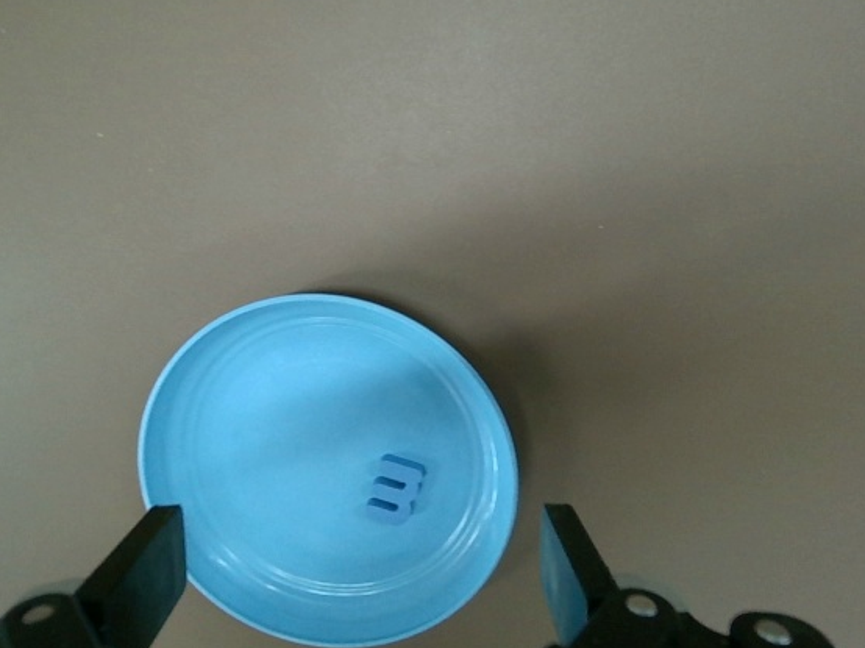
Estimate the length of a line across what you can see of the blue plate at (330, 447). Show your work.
Real size ≈ 19.5 cm
Opposite edges: (238, 309), (423, 629)
Size in the image = √((423 - 238)² + (629 - 309)²) = 370 px
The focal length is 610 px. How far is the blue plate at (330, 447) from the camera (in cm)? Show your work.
Distance = focal length · real size / size in the image = 610 · 19.5 / 370 = 32.1 cm
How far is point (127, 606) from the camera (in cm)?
11.9
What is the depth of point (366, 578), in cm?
33.3
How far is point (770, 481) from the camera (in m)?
0.31
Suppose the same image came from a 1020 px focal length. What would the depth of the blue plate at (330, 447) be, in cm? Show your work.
Distance = focal length · real size / size in the image = 1020 · 19.5 / 370 = 53.8 cm
